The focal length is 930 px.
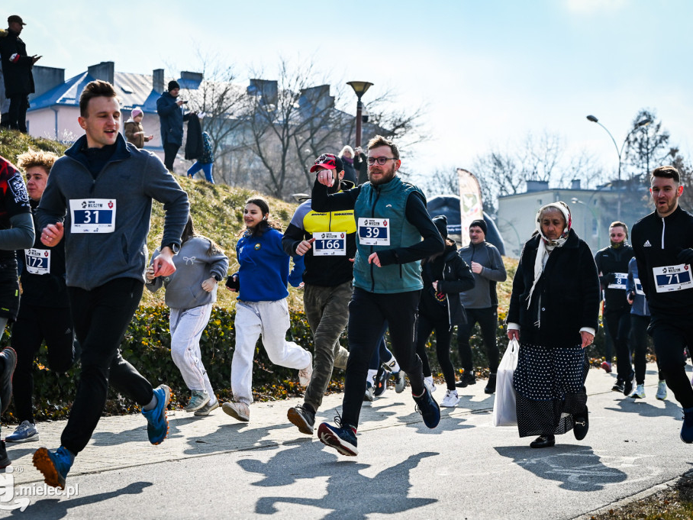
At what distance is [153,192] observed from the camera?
527 cm

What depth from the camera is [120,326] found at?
5119 mm

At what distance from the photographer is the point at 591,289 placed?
722cm

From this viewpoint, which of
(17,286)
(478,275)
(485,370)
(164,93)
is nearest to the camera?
(17,286)

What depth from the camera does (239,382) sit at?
815 centimetres

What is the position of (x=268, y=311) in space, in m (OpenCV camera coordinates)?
(-0.71, 0.47, 8.44)

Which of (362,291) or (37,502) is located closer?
(37,502)

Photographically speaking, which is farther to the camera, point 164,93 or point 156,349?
point 164,93

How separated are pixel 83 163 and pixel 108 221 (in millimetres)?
394

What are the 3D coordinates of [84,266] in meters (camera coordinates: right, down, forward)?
(-1.45, 0.04, 5.12)

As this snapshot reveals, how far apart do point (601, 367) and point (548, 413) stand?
29.0 feet

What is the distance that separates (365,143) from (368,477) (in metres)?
48.0

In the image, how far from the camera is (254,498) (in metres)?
5.15

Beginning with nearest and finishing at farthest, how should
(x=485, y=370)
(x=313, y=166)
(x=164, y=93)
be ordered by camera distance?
(x=313, y=166) → (x=485, y=370) → (x=164, y=93)

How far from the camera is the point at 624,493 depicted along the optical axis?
18.3 ft

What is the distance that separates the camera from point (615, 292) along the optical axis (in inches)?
469

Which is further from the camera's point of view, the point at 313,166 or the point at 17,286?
the point at 313,166

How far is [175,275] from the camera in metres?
8.55

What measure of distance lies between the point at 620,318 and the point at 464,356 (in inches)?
81.6

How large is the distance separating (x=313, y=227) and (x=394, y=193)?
5.08 feet

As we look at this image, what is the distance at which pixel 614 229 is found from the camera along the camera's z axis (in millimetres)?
12123

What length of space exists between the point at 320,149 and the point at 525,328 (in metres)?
45.6

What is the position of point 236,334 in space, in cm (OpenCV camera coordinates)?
(-98, 66, 830)
